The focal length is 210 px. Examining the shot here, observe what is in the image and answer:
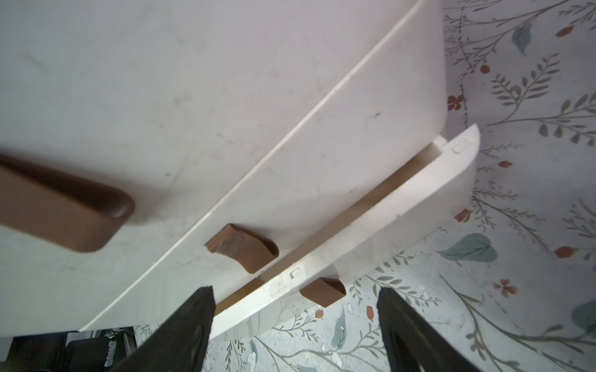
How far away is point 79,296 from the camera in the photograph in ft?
0.35

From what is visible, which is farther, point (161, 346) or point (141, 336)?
point (141, 336)

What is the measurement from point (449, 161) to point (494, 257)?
0.286 feet

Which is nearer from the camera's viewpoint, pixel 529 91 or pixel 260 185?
pixel 260 185

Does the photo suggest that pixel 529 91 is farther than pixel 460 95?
No

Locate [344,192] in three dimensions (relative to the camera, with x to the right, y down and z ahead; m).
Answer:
(0.029, 0.006, 0.123)

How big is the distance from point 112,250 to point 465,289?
0.21 m

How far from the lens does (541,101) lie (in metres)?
0.16

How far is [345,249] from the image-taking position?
129 mm

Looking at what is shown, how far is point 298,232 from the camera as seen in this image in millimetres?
138

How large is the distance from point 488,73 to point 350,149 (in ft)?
0.63

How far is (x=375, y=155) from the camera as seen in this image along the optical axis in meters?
0.11

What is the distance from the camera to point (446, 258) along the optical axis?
0.16 metres

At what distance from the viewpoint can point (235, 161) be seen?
0.08 m

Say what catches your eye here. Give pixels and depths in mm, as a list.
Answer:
- bottom drawer [371,222]: 125 mm
- bottom handle [322,292]: 154 mm

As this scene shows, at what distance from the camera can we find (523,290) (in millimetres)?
132

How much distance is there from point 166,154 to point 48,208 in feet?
0.12

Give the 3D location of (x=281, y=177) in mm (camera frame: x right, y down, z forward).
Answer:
(-6, -2, 94)
